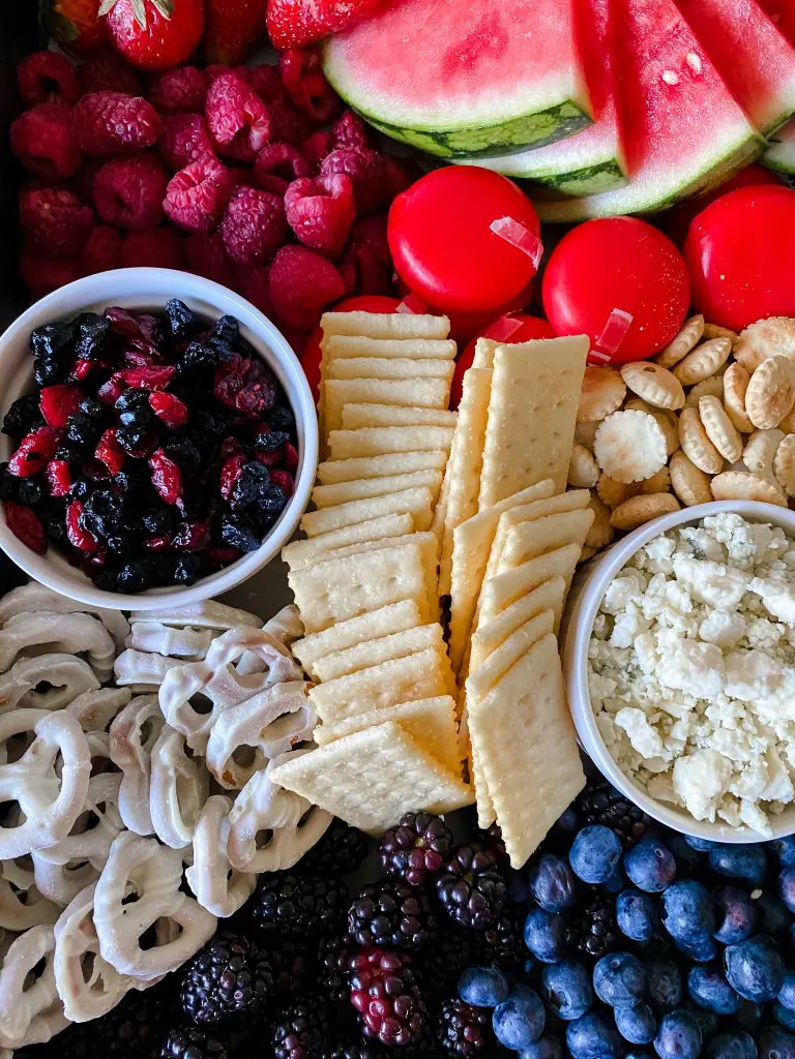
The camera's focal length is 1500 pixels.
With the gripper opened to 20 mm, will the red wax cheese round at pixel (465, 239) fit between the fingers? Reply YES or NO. NO.
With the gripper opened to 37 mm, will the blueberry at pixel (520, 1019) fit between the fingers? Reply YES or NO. YES.
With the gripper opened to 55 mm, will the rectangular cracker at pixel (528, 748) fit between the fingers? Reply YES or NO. YES.
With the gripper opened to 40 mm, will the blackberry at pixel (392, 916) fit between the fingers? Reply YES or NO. YES.
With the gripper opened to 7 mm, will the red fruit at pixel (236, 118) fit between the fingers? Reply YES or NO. NO.
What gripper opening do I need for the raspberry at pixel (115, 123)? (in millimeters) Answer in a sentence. To grasp the raspberry at pixel (115, 123), the gripper must open about 17 mm.
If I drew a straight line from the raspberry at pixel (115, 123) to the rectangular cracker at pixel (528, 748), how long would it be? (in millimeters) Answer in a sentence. The straight-line distance between the raspberry at pixel (115, 123) and the rectangular cracker at pixel (528, 748) is 201 mm.
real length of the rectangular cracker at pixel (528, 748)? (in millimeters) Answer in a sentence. In real life, the rectangular cracker at pixel (528, 748) is about 58 mm long.
